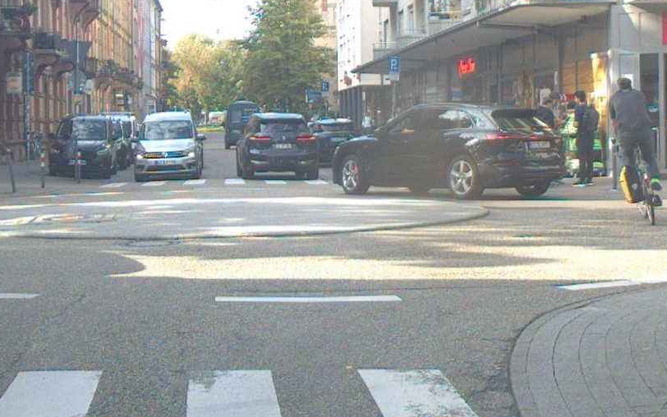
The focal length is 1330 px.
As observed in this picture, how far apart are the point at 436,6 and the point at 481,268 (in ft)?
103

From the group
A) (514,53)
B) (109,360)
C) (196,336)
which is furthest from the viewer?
(514,53)

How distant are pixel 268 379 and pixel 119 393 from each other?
2.93ft

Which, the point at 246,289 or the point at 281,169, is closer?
the point at 246,289

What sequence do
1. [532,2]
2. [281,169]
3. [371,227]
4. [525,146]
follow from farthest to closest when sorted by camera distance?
[281,169]
[532,2]
[525,146]
[371,227]

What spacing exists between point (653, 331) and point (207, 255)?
19.5ft

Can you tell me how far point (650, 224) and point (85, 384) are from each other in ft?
35.9

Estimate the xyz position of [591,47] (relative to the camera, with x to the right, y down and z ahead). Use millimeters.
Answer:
(5801, -3459, 29898)

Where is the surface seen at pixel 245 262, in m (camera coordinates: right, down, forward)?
(-0.88, 0.52, 13.26)

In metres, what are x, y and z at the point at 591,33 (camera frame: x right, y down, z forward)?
(5.80, -3.74, 29.78)

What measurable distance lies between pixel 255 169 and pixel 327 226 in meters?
17.6

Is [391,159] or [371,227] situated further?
[391,159]

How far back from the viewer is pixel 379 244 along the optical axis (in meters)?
14.7

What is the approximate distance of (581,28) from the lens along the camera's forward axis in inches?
1200

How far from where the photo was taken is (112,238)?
621 inches

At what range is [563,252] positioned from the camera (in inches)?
550

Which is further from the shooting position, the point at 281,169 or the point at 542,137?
the point at 281,169

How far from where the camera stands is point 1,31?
4611 cm

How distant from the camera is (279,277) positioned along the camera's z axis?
12117 millimetres

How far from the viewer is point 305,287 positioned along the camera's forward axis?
11.6m

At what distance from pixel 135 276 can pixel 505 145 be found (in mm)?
11030

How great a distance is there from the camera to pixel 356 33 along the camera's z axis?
79.6 m

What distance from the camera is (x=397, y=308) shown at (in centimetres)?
1044
